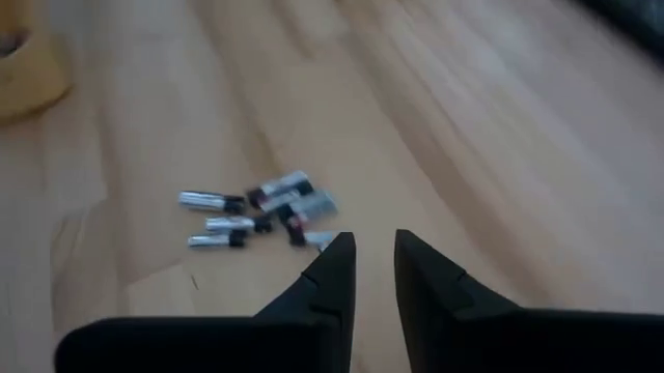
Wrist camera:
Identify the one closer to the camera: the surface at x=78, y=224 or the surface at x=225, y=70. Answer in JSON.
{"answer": "surface at x=78, y=224"}

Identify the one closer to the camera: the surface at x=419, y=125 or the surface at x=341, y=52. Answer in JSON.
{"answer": "surface at x=419, y=125"}

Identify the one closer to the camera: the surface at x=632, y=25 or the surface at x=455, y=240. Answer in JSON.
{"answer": "surface at x=455, y=240"}

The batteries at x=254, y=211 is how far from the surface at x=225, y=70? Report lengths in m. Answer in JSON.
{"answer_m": 0.164}

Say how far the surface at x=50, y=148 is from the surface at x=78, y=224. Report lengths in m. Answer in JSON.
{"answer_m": 0.090}

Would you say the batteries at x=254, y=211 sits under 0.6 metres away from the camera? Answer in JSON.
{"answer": true}

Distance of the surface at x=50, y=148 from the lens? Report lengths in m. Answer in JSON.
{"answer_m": 0.302}

